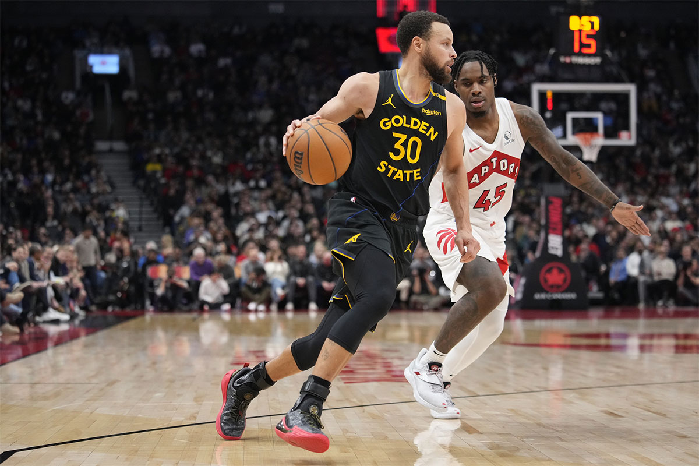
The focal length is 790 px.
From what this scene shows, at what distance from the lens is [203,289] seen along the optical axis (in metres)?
13.9

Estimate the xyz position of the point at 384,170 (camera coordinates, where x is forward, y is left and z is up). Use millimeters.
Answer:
(3484, -156, 275)

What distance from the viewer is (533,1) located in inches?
1021

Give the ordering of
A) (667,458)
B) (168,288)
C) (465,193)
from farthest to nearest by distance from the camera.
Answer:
(168,288), (465,193), (667,458)

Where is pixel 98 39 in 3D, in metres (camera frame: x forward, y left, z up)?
(23.27, 7.42, 5.71)

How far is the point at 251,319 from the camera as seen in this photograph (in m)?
11.8

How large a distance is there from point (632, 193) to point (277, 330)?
43.6ft

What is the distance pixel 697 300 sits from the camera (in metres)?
15.0

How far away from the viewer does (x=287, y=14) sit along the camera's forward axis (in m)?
25.3

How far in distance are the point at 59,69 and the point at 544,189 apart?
628 inches

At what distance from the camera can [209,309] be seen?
553 inches

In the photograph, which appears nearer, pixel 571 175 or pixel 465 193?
pixel 465 193

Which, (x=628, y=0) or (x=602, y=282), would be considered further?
(x=628, y=0)

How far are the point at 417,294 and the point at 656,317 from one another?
4.17 m

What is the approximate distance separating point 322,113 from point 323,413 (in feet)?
5.51

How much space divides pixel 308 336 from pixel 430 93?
1241 millimetres

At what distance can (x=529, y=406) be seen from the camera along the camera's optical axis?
4.45 meters

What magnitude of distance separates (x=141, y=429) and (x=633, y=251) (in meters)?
13.6

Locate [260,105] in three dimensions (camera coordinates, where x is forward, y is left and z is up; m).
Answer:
(22.73, 2.57, 3.68)

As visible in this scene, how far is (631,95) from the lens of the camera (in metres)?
13.9

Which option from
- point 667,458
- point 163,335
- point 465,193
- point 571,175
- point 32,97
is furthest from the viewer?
point 32,97

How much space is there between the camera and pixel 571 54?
12.4 m

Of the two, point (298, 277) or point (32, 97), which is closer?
point (298, 277)
